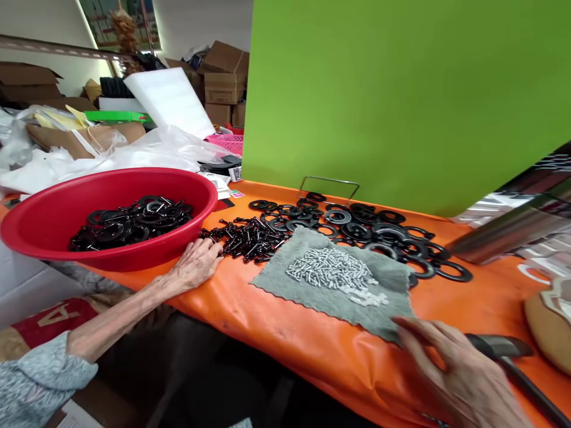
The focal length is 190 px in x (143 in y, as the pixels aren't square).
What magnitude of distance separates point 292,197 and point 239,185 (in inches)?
7.51

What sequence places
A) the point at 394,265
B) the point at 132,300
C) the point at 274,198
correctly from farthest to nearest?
the point at 274,198
the point at 394,265
the point at 132,300

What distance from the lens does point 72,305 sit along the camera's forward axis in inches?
15.35

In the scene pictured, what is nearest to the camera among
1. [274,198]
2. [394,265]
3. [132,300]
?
[132,300]

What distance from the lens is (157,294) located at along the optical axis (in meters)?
0.211

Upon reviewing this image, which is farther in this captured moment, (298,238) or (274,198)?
(274,198)

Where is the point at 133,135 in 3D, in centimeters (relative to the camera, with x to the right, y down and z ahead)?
(-57.0, -40.8, 58.1)

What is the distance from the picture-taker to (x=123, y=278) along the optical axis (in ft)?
0.924

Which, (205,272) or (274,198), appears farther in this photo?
(274,198)

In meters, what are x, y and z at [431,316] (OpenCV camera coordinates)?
(0.209, 0.206, 0.362)

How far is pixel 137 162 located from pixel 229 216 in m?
0.381

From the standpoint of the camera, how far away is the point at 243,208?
507 millimetres

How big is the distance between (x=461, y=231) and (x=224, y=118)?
191.3cm

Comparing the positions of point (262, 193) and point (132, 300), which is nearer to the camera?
point (132, 300)

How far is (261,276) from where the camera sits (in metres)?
0.340

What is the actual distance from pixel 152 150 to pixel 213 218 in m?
0.382

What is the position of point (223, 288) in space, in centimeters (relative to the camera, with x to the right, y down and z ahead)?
(-10.5, 17.1, 30.4)

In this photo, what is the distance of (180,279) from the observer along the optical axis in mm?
239

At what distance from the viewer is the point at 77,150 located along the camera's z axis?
44.0 centimetres

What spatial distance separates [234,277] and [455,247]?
47.7cm

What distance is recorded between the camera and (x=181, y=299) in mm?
273

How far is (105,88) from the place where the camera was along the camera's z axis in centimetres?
55.1

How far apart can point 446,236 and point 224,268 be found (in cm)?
54.1
